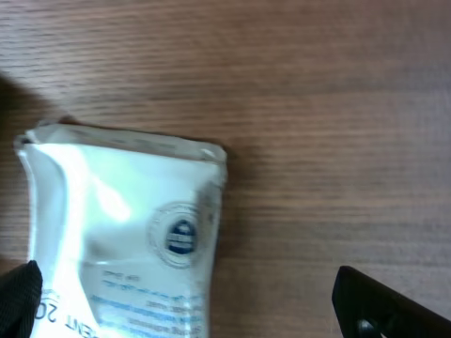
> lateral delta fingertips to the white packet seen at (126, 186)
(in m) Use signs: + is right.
-0.020
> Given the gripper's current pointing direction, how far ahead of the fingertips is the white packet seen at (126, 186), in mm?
19
